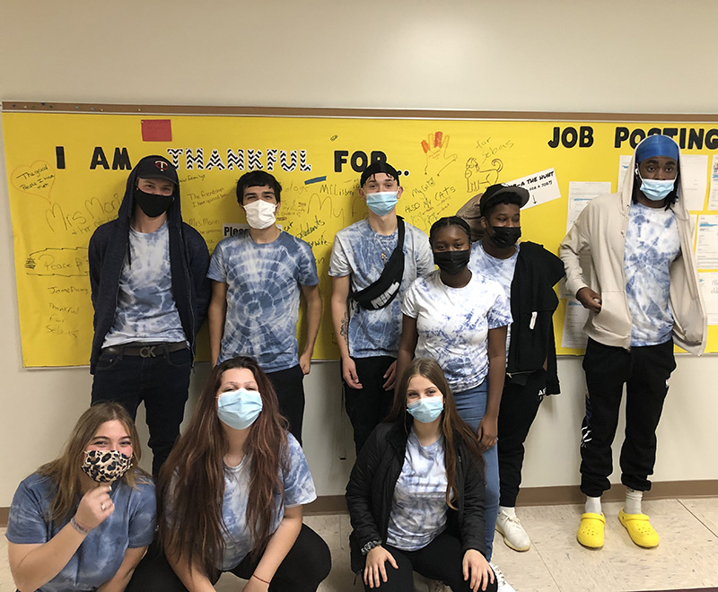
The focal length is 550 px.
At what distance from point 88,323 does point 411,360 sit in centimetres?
154

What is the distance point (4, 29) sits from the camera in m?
2.42

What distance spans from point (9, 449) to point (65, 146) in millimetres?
1489

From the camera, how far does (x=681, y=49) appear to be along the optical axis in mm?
2691

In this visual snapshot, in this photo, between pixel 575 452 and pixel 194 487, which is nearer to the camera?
pixel 194 487

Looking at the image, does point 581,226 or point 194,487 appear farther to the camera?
point 581,226

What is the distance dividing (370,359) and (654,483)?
5.87ft

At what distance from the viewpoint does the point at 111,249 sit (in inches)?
91.2

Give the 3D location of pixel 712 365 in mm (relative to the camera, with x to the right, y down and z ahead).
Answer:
(1871, 368, 2938)

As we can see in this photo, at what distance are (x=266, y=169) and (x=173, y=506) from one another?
1.52m

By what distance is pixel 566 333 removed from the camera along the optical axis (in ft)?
9.33

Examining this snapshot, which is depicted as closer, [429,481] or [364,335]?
[429,481]

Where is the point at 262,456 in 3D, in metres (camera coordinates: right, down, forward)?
(-0.32, 0.52, 1.81)

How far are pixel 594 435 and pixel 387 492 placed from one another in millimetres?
1231

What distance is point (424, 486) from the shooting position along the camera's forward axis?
6.52 feet

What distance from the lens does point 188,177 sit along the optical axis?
8.41ft

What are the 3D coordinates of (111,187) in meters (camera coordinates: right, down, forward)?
(-1.13, -0.50, 2.53)

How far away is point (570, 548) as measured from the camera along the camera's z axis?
257 cm

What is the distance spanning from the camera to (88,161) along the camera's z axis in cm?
251

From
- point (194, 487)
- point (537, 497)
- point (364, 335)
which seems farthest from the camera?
point (537, 497)

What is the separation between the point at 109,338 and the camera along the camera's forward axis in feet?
7.75

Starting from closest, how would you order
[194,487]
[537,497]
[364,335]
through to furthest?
[194,487]
[364,335]
[537,497]

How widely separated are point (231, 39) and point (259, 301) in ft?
3.92
